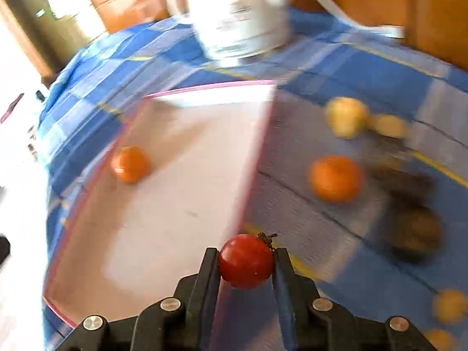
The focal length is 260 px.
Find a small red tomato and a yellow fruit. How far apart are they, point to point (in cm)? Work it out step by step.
Small red tomato: pixel (245, 257), depth ≈ 10.8 cm
Yellow fruit: pixel (347, 114), depth ≈ 23.0 cm
Offset in the image plane ≈ 14.2 cm
Depth offset = 23.0 - 10.8 = 12.2 cm
Total distance = sqrt(offset in the image plane^2 + depth offset^2) = sqrt(14.2^2 + 12.2^2) = 18.7 cm
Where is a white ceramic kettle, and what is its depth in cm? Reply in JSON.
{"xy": [235, 14], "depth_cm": 30.3}
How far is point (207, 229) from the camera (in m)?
0.22
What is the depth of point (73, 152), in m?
0.34
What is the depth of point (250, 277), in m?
0.11
